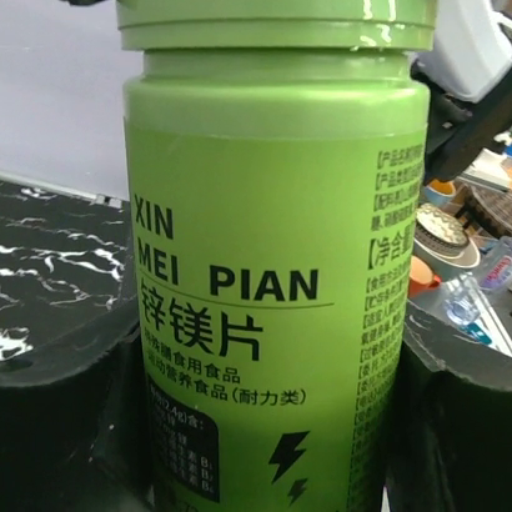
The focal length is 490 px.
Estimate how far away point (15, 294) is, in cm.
50.2
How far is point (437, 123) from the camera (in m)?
0.44
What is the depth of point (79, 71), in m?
0.62
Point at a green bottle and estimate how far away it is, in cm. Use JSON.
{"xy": [276, 109], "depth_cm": 6.1}
